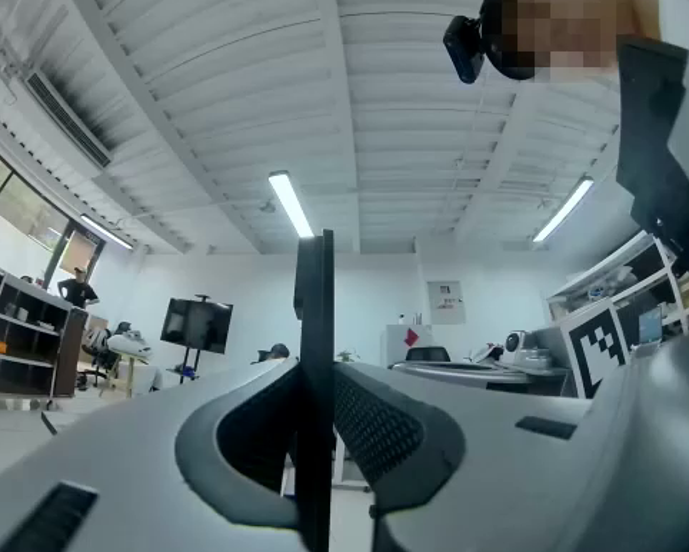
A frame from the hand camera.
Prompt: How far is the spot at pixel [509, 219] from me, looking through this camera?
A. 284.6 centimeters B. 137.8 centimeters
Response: A

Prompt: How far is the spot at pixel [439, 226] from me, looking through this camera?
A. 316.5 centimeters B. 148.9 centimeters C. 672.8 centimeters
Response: A

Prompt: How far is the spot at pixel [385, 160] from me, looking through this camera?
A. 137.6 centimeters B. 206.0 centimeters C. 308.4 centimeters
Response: B

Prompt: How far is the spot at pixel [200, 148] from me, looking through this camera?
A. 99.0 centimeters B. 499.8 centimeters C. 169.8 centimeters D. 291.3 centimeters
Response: C

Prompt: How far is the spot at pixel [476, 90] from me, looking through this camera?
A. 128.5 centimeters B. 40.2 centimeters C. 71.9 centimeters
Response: A

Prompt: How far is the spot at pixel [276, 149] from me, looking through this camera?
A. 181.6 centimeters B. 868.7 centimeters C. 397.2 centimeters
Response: A

